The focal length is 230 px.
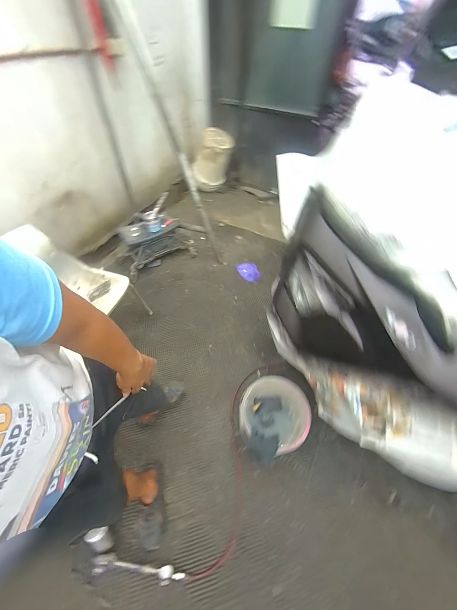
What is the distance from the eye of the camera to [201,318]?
5.521 feet

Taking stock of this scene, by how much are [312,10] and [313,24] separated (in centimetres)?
11.4

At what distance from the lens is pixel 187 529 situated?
1.007 metres

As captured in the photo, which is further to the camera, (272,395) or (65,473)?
(272,395)

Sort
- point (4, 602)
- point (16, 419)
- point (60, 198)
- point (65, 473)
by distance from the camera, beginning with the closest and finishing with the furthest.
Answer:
point (16, 419) → point (65, 473) → point (4, 602) → point (60, 198)

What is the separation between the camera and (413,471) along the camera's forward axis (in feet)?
2.557

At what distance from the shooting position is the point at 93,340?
0.385m

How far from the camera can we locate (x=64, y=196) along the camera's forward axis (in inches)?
68.09

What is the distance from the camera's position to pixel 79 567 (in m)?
0.938

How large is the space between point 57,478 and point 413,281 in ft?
2.542

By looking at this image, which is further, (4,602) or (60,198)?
(60,198)

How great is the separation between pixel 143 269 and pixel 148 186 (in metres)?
1.031

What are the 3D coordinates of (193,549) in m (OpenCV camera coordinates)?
(-0.149, 1.031, 0.966)

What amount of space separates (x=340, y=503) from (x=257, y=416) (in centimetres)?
50.0

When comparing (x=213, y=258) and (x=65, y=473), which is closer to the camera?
(x=65, y=473)

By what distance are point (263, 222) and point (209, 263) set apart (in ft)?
2.844

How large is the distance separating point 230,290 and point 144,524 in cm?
141.4

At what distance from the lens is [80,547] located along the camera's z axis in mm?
983

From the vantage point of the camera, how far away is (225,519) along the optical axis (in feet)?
3.372

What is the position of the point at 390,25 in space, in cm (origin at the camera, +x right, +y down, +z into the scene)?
(84.8, -145.5, 119.4)

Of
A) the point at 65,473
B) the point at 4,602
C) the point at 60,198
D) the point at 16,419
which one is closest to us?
the point at 16,419

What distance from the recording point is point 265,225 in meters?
2.437

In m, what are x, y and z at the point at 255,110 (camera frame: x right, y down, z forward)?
(0.269, -1.908, 2.246)
